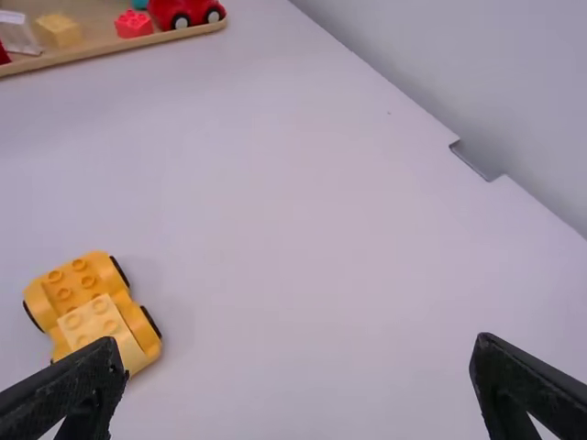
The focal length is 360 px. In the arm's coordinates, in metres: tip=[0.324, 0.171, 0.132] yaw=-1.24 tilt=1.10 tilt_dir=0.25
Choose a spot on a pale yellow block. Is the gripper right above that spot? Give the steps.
Pale yellow block: pixel (96, 320)
Where the gripper would land: (258, 435)
Error right in the picture ≈ -0.103 m
Error up in the picture ≈ 0.054 m
Picture right, in the arm's axes = (cos(yaw), sin(yaw)) = (cos(-1.24), sin(-1.24)) = (0.325, -0.946)
Picture up, in the arm's axes = (-sin(yaw), cos(yaw)) = (0.946, 0.325)
Move = error right * picture right + error up * picture up = -0.103 * (0.325, -0.946) + 0.054 * (0.946, 0.325) = (0.018, 0.115) m
Target = tip + move = (0.324, 0.171) + (0.018, 0.115) = (0.342, 0.286) m
Distance to move = sqrt(0.018^2 + 0.115^2) = 0.116 m
Lined up (within 0.02 m)? 0.116 >= 0.02, so no
